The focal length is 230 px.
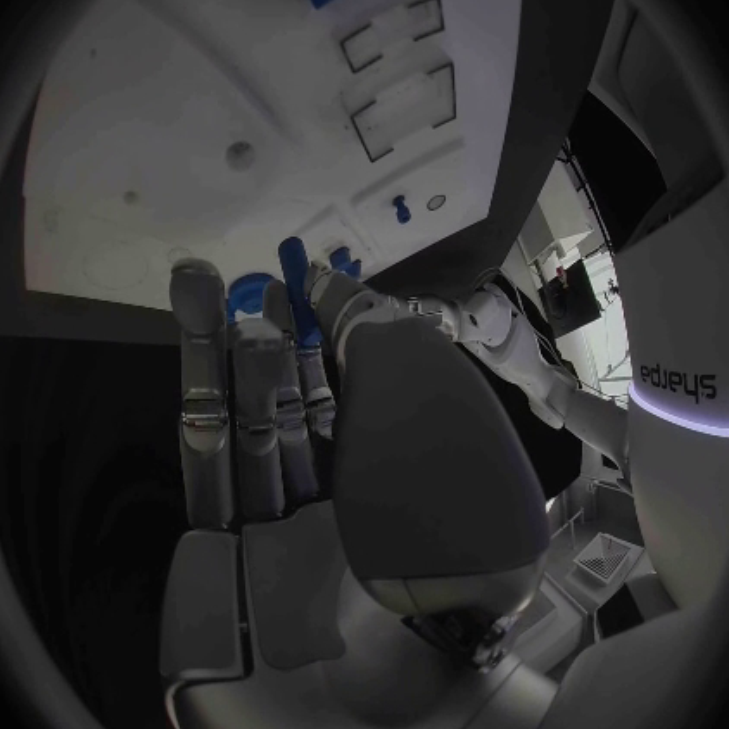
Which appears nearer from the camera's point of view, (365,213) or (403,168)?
(403,168)

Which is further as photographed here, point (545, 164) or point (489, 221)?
point (489, 221)

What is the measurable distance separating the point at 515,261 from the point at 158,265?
1789mm

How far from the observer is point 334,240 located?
232 mm

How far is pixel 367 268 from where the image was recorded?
1.034ft

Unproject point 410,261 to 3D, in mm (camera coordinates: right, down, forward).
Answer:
(72, -128, 344)

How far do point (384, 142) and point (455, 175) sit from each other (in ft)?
0.349

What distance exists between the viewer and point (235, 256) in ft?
0.615

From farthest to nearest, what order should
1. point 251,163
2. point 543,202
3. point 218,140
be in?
point 543,202 > point 251,163 > point 218,140

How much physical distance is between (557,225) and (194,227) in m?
1.800

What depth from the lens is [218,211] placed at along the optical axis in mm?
130

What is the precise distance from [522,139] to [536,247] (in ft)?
4.986

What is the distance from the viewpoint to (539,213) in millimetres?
1137

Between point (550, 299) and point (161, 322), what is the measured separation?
1997 mm

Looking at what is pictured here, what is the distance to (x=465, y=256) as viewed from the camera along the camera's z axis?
15.88 inches

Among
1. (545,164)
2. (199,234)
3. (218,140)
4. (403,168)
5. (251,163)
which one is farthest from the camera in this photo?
(545,164)

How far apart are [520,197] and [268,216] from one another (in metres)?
0.340

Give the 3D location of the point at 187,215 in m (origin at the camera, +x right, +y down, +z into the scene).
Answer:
(-0.120, -0.081, 0.117)

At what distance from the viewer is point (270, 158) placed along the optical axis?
0.114m

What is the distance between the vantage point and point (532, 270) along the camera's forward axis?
4.569 ft

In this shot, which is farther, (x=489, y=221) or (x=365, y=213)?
(x=489, y=221)

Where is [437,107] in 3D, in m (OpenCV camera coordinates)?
(0.047, -0.130, 0.108)

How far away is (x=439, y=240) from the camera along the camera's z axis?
1.037 feet
